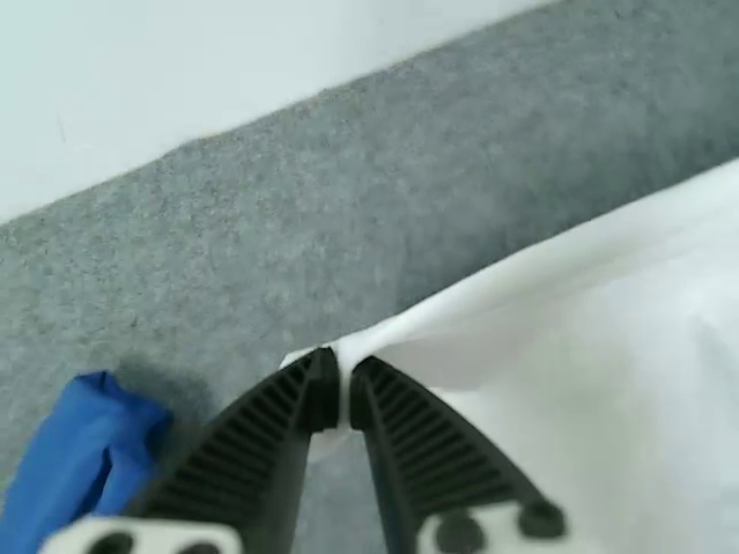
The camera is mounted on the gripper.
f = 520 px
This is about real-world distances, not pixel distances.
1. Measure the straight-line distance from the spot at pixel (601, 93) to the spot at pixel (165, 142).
30.0 centimetres.
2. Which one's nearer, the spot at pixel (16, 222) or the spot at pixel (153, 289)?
The spot at pixel (153, 289).
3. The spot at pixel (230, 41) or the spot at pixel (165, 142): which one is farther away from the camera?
The spot at pixel (165, 142).
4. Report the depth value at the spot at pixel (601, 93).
32.6 centimetres.
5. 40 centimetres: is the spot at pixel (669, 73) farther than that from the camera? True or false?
False.
